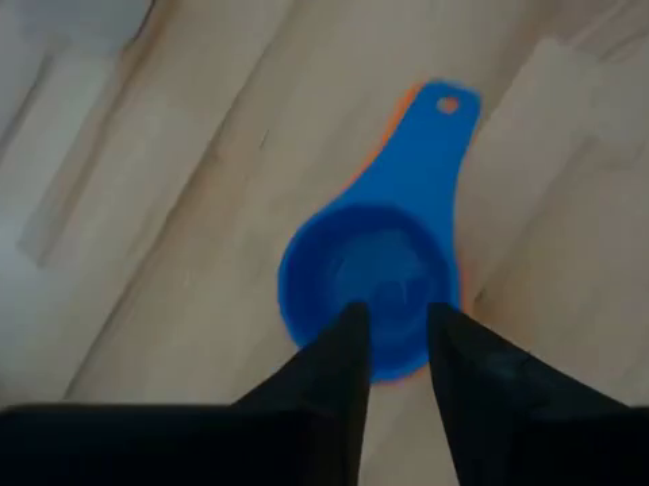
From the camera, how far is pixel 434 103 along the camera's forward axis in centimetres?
22.5

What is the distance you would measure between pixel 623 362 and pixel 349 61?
0.209 meters

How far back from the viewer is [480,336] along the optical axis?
81 millimetres

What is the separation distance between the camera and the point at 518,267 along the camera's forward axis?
211 millimetres

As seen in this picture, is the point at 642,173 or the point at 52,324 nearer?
the point at 642,173

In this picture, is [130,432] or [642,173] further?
[642,173]

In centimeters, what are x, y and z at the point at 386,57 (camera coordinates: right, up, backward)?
(3.4, 10.1, -23.7)

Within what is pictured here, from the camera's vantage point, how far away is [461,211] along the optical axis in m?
0.220

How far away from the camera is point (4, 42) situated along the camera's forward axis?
306 millimetres

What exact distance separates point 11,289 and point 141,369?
101mm

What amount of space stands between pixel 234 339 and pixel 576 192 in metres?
0.195

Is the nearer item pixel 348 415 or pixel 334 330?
pixel 348 415

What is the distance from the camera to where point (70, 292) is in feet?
0.903

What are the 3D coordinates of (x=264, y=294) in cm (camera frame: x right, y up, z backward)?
(-3.2, -2.9, -24.4)

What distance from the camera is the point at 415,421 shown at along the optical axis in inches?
8.63

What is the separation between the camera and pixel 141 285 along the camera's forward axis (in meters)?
0.264

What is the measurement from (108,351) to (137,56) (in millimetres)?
178
